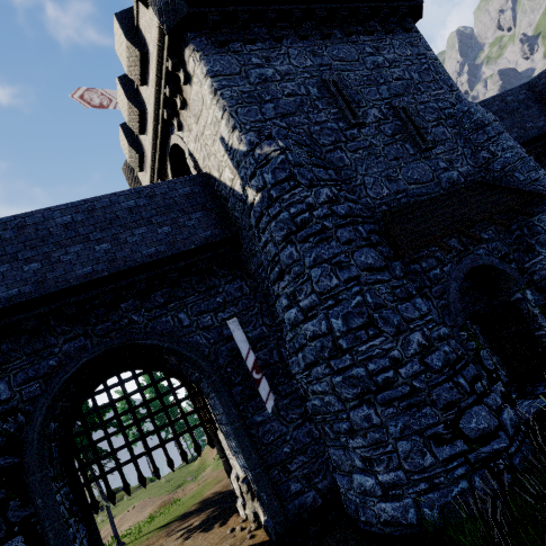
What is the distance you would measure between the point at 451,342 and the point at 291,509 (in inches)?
249

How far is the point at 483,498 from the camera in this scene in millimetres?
6933

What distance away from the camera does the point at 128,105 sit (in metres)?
14.5

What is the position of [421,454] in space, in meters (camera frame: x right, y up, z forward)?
(3.02, -3.71, 7.33)

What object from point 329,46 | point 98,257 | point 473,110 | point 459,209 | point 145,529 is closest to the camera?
point 98,257

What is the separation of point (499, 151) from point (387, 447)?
430 inches

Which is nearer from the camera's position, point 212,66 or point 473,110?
point 212,66

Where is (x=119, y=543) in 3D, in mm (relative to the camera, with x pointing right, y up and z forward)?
(-7290, -12863, 16013)

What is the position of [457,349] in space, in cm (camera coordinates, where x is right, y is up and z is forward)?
(432, -182, 866)

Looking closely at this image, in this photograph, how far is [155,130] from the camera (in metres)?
14.3

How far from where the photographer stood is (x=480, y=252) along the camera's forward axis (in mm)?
11442

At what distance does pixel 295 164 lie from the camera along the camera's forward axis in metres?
9.46

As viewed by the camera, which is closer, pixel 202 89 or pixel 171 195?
pixel 202 89

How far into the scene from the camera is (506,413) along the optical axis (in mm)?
8197

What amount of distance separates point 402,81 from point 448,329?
8.96m

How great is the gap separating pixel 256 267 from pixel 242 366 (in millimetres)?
3166

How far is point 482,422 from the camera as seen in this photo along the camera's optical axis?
24.8 ft

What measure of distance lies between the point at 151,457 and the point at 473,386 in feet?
32.4

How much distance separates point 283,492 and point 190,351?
4768 millimetres

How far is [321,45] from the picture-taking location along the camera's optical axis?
12.6m

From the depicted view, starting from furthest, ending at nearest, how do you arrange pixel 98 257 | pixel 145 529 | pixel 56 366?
pixel 145 529
pixel 98 257
pixel 56 366

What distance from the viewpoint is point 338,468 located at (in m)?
9.39

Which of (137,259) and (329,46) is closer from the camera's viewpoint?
(137,259)
